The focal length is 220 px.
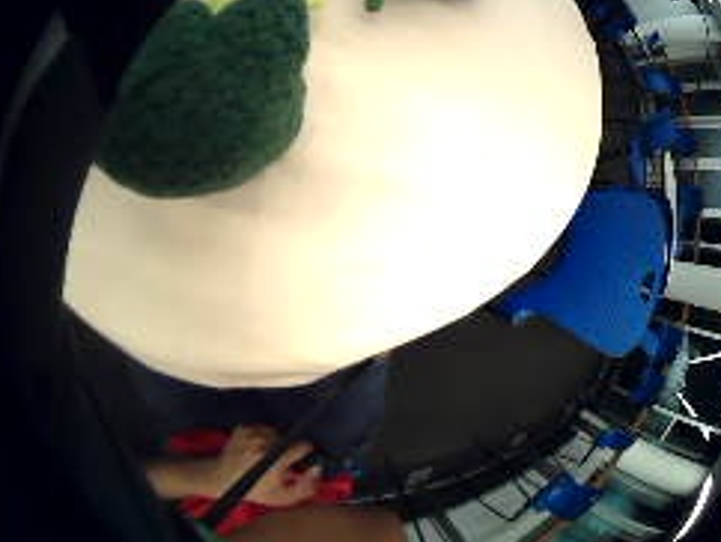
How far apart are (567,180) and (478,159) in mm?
185

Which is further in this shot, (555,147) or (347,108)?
(555,147)

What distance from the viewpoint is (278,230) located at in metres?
0.157

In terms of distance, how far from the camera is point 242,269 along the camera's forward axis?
0.156 m

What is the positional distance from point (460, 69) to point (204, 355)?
35.4 cm

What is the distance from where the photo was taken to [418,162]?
0.549 feet

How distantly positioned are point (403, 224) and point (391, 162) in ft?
0.166

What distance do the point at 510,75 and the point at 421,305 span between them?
0.953 feet

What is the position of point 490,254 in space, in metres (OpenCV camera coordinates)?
(0.129, -0.016, 0.202)

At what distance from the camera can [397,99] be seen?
0.500 feet

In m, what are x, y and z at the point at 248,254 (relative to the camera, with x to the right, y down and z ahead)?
(-0.081, -0.011, 0.155)

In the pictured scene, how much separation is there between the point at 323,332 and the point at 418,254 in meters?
0.102

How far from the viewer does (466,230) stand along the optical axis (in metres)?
0.190

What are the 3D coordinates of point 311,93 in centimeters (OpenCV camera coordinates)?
(-4.1, -13.1, 13.9)

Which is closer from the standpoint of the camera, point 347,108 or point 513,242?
point 347,108

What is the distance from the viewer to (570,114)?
0.661 ft

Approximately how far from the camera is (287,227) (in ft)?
0.517

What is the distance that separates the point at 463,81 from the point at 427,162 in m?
0.104

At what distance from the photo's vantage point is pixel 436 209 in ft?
0.588

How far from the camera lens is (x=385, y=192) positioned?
167mm
